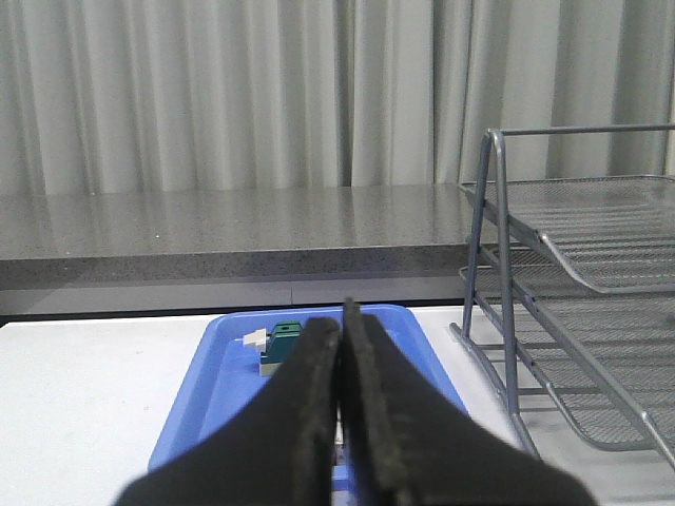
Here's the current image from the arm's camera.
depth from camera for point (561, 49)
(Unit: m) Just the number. 1.26
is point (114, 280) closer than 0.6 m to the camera No
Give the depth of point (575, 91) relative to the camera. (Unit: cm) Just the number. 130
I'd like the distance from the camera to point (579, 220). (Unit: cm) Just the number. 62
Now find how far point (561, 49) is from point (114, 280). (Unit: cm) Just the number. 112
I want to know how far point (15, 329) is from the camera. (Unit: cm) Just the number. 74
